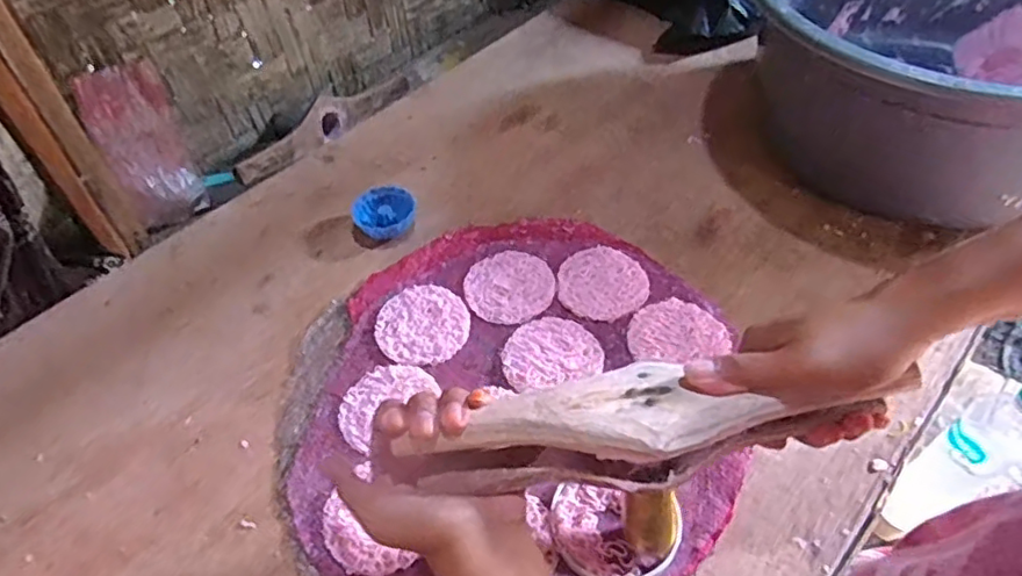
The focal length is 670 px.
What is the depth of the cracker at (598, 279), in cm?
60.2
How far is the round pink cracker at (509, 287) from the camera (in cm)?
60.4
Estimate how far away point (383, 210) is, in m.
0.660
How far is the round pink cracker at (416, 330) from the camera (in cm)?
58.2
